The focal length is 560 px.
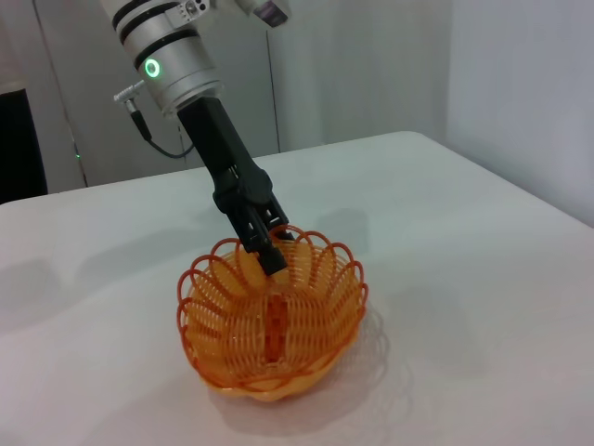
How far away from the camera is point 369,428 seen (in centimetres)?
36.0

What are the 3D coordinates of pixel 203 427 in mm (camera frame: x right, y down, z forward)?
(-64, 132, 366)

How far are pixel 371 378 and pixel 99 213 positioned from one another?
0.396 meters

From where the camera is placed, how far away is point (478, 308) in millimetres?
464

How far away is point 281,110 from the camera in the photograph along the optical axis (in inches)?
75.87

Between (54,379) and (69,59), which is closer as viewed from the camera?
(54,379)

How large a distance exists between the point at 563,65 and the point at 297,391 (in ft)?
1.505

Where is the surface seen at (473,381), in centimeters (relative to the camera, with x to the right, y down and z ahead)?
(11.8, 10.9, 39.3)

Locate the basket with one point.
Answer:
(269, 334)

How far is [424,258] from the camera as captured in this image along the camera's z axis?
0.532m

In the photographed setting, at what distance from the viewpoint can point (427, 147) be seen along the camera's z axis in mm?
785

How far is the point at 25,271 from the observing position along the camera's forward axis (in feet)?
1.785

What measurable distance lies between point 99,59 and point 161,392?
1497 mm

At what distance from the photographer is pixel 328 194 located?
665 mm

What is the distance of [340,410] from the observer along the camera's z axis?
0.374 meters

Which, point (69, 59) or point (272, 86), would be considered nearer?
point (69, 59)

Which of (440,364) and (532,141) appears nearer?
(440,364)

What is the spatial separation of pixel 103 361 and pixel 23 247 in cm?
22.5
